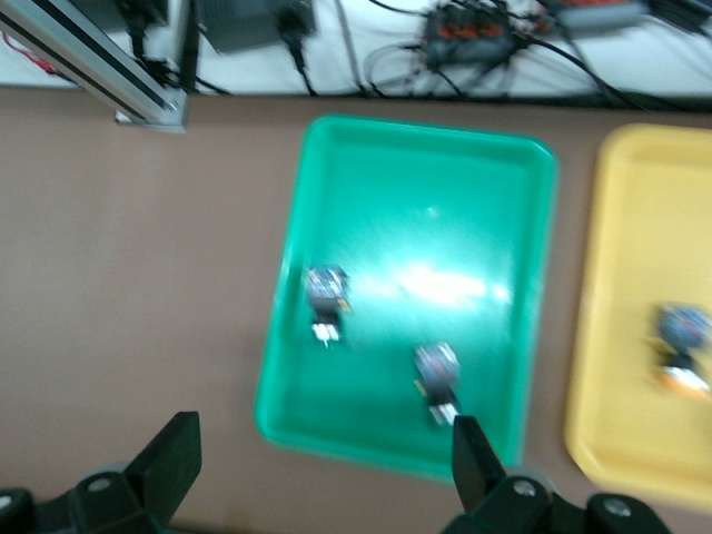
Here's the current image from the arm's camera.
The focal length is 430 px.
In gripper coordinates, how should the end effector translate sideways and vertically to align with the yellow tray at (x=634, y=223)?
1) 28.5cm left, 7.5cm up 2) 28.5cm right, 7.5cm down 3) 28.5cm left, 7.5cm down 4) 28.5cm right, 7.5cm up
4)
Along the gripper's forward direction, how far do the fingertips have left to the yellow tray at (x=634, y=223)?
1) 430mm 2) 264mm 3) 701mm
2)
